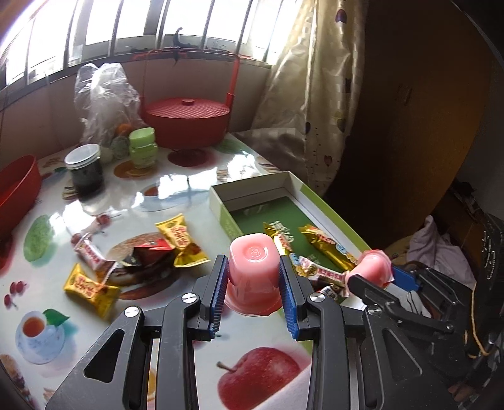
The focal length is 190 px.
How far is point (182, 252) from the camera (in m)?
0.197
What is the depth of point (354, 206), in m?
0.928
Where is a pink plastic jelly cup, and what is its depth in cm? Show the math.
Location: (252, 292)
Edge pixels: (229, 274), (278, 274)
Size in the image = 278 - 229 = 49 px
Physical size: about 2.7 cm
Distance = focal length * physical size / size in the image = 190 * 2.7 / 49 = 10.5 cm
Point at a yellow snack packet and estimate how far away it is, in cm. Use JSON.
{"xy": [174, 228], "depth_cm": 21.7}
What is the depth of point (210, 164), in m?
0.367
